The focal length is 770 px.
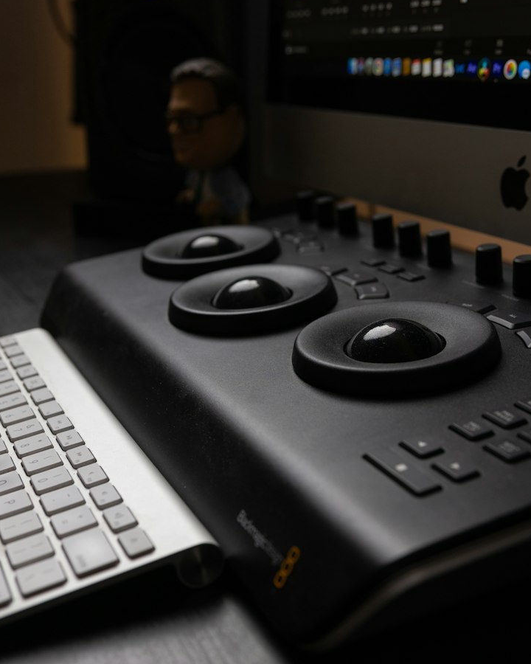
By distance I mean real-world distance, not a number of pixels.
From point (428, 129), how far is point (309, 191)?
0.50 feet

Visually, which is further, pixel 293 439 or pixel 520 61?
pixel 520 61

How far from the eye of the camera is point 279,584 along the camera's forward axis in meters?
0.28

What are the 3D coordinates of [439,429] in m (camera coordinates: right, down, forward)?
(0.07, 0.04, 0.31)

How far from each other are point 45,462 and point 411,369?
181 millimetres

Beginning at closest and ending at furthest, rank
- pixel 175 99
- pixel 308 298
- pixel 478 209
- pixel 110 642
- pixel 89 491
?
pixel 110 642 → pixel 89 491 → pixel 308 298 → pixel 478 209 → pixel 175 99

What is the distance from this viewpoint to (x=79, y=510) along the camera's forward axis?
33 centimetres

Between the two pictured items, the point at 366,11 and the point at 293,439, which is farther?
the point at 366,11

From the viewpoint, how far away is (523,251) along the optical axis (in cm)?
64

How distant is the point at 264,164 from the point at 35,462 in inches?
20.1

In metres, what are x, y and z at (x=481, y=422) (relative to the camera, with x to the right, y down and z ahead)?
(0.09, 0.04, 0.31)

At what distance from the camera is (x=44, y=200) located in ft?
4.32

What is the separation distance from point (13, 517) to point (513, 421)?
0.21 meters

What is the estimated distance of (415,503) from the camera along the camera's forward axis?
264mm

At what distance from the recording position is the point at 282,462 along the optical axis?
0.30m

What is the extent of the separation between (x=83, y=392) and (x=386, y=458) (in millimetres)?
237

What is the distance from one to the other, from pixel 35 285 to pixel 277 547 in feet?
1.97

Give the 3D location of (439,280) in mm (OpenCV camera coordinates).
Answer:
(113, -33, 499)

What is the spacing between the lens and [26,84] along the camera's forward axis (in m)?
1.74

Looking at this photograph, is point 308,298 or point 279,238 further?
point 279,238

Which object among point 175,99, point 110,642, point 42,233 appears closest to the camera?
point 110,642

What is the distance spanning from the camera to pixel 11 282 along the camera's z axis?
836 mm

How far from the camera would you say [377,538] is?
0.25 meters
